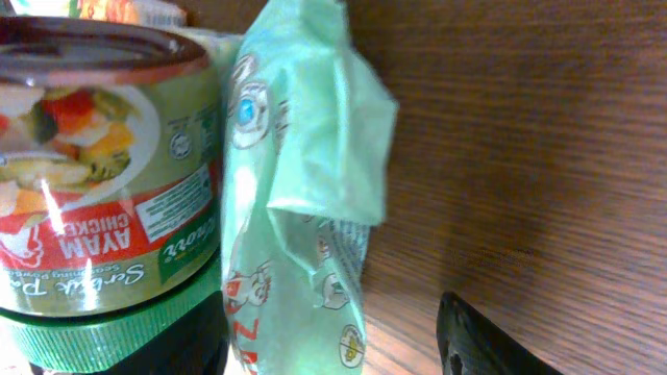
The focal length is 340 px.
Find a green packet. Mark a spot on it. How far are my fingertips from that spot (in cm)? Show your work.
Where the fingertips would meet: pixel (329, 310), depth ≈ 9.5 cm
Green packet: pixel (311, 108), depth ≈ 6.9 cm
Forward = object depth − fingertip depth = 6.9 − 9.5 = -2.6 cm
Right of the fingertips ≈ -0.4 cm
Down from the fingertips ≈ -5.1 cm
Distance = √(forward² + right² + down²) = √((-2.6)² + (-0.4)² + (-5.1)²) = 5.7 cm
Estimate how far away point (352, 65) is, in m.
0.071
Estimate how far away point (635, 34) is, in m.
0.062
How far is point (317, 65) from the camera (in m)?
0.069
